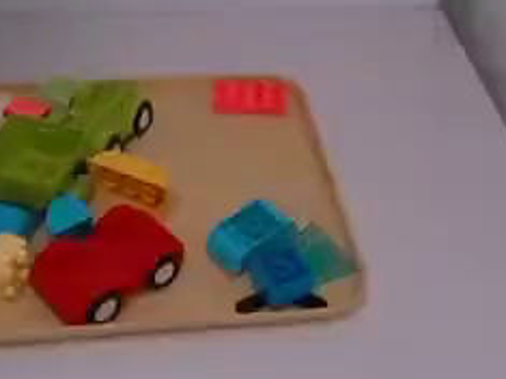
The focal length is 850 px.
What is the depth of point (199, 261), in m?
0.59
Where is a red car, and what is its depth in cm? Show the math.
Pixel: (106, 265)
Endpoints: (48, 303), (163, 227)
Size in the image = √((163 − 48)² + (303 − 227)²) = 138 px
Real size ≈ 9.0 cm
Distance = focal length × real size ÷ size in the image = 850 × 9.0 ÷ 138 = 55.4 cm
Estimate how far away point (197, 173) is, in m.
0.66
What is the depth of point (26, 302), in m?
0.55
